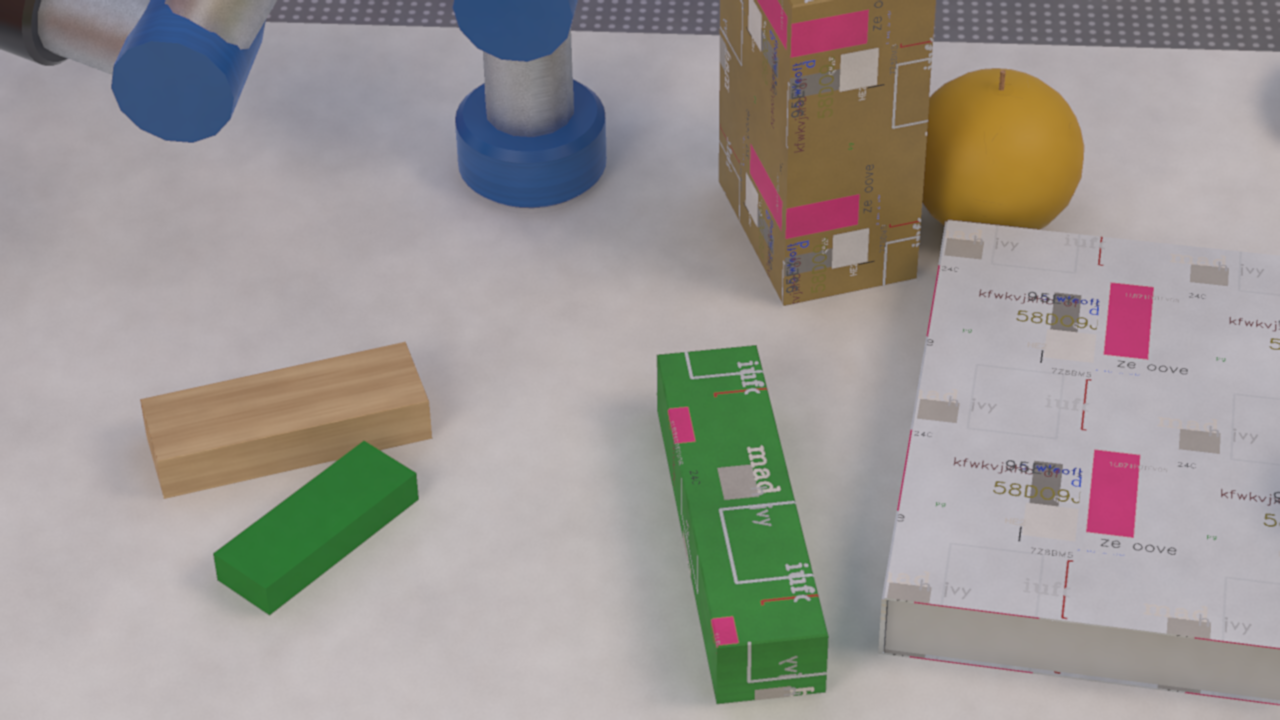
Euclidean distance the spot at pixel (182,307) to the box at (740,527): 0.32 metres
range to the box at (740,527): 1.17 metres
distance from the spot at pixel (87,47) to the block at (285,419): 0.20 metres
